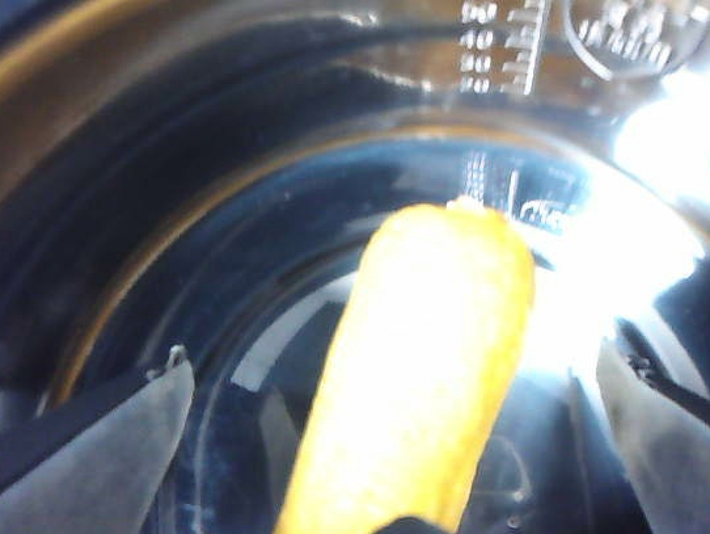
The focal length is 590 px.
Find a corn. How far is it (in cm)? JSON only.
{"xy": [425, 347], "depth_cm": 11.4}
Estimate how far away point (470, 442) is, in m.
0.111
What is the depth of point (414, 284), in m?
0.118
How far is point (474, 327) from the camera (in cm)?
11.4
